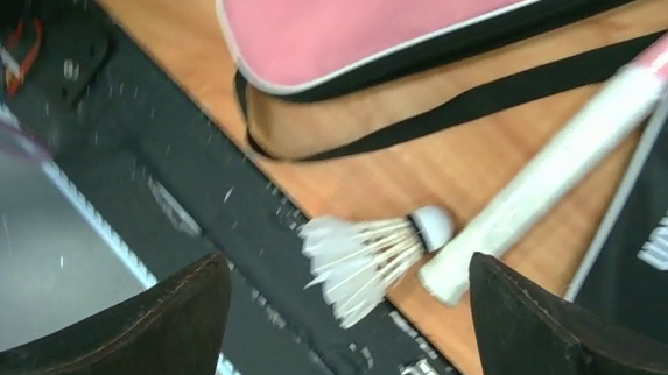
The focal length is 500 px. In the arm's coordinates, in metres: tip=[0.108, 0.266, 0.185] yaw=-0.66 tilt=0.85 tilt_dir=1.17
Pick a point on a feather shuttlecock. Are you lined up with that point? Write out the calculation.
Feather shuttlecock: pixel (363, 253)
Spot straight below the gripper: (413, 218)
Offset right in the image ≈ -0.025 m
Offset up in the image ≈ -0.018 m
Image right, in the arm's axes = (cos(yaw), sin(yaw)) = (cos(-0.66), sin(-0.66)) = (0.790, -0.613)
Image up, in the arm's axes = (-sin(yaw), cos(yaw)) = (0.613, 0.790)
Move = offset right × image right + offset up × image up = -0.025 × (0.790, -0.613) + (-0.018) × (0.613, 0.790) = (-0.031, 0.001) m
Target = tip + move = (0.108, 0.266) + (-0.031, 0.001) = (0.077, 0.267) m
Length of the move = √((-0.031)² + 0.001²) = 0.031 m
Lined up (within 0.02 m)? 0.031 ≥ 0.02, so no
